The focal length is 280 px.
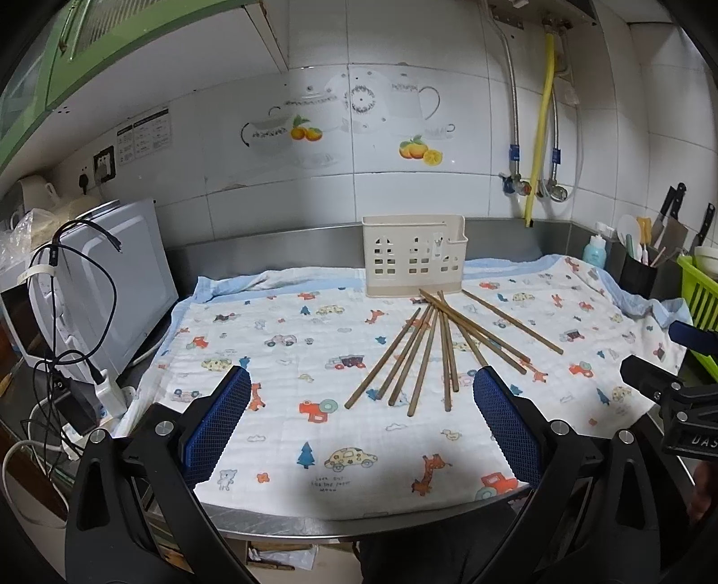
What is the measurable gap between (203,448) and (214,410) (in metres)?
0.014

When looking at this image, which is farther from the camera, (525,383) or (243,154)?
(243,154)

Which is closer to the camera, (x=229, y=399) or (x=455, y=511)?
(x=229, y=399)

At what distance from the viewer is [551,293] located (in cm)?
49.7

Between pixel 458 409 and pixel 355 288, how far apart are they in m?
0.337

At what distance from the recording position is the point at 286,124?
1.580 feet

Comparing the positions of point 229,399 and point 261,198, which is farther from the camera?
point 261,198

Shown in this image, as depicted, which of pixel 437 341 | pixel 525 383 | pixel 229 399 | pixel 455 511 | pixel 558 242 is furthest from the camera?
pixel 558 242

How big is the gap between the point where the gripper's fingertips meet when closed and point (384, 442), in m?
0.178

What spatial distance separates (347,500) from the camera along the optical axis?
19.8 cm

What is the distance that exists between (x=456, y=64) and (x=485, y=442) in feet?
2.333

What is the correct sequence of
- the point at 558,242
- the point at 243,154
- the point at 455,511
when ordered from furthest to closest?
the point at 558,242 → the point at 243,154 → the point at 455,511

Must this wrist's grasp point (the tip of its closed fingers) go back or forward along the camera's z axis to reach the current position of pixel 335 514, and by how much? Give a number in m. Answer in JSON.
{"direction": "forward", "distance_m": 0.055}

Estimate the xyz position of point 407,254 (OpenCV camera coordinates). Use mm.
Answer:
(80, -63, 486)

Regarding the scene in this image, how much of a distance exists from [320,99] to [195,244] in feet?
1.386

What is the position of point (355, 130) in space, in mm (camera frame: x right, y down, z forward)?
(-13, -331, 507)

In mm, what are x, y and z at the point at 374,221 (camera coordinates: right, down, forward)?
(24, -131, 512)

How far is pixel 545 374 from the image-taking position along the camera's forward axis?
12.23 inches

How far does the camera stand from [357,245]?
59.4cm

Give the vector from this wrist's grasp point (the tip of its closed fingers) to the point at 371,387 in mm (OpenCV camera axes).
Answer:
(12, 86, 198)

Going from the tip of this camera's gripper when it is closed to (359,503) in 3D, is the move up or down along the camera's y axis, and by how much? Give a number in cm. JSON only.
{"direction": "down", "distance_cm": 15.7}

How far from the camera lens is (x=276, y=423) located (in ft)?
0.915

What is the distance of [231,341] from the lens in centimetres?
41.6

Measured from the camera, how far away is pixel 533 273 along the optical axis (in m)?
0.589

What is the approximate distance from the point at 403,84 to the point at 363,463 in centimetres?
65.8

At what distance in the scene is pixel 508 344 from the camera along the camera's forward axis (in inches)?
14.89

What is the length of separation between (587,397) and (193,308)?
0.715m
